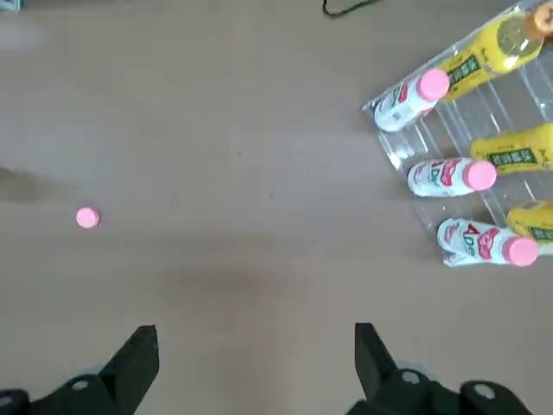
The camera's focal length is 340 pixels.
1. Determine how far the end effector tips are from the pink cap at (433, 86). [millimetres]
425
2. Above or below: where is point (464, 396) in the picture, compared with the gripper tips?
below
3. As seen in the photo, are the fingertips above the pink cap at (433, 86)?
no
